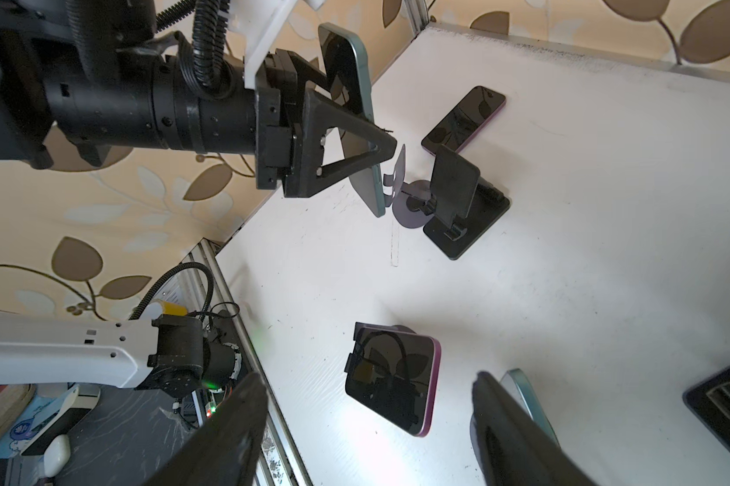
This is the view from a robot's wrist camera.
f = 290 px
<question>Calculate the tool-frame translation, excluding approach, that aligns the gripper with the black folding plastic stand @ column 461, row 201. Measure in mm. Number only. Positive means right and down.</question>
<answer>114, 52</answer>
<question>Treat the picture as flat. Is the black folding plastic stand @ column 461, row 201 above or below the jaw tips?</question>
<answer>above</answer>
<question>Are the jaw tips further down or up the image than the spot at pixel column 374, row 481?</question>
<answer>up</answer>
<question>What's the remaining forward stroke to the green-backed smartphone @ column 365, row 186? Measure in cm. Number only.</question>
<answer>19.4</answer>
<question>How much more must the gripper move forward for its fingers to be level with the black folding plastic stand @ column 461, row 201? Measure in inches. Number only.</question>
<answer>10.6</answer>
